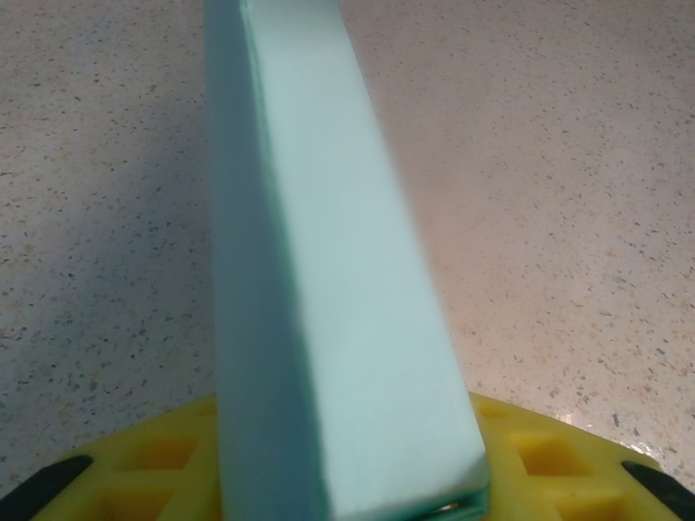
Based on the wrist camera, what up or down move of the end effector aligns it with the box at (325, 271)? Up: 3.8 cm.
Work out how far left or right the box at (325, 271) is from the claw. Left: 0.5 cm.
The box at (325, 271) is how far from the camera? Approx. 7.2 cm.
